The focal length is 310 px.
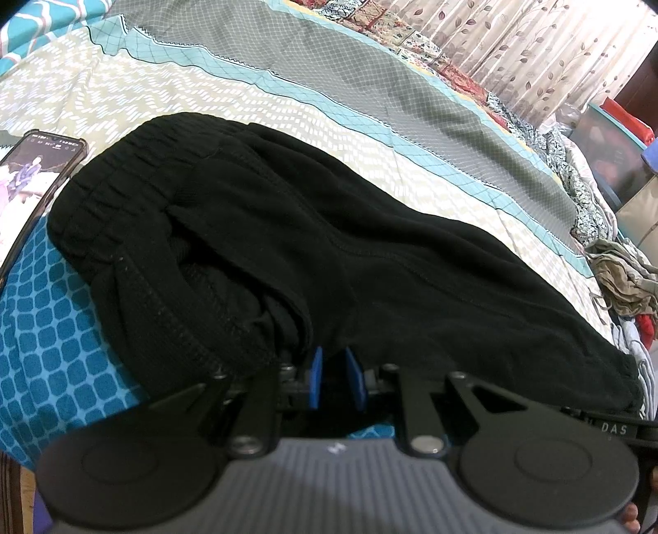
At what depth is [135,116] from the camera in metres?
0.208

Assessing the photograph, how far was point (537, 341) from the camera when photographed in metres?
0.262

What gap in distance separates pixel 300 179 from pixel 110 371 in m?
0.161

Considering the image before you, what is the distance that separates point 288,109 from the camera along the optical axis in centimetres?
33.7

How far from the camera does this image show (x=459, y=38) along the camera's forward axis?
2.969ft

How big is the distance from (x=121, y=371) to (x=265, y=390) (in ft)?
0.249

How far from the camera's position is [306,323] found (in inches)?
5.57

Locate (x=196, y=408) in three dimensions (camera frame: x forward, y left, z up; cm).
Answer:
(7.0, 3.6, -3.2)

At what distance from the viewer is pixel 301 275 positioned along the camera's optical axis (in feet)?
0.522

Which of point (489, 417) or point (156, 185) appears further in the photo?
point (156, 185)

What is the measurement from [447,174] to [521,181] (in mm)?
339

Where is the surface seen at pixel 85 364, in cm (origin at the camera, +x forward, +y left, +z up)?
(9.9, 11.0, -3.6)

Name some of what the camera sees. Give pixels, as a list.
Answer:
- lit phone (33, 173)

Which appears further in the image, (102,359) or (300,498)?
(102,359)

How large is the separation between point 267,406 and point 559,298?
0.430 meters

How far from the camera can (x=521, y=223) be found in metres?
0.498

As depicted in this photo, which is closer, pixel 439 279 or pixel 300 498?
pixel 300 498

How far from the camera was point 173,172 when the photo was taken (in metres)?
0.122
